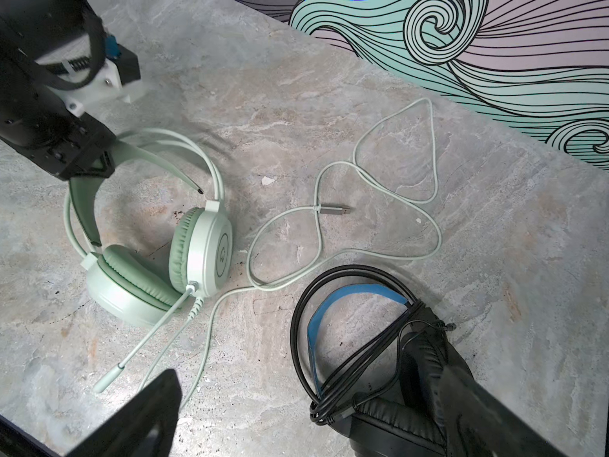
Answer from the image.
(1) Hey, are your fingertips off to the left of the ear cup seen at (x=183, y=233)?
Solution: No.
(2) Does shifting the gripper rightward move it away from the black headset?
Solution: No.
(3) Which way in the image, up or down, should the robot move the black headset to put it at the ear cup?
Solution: Up.
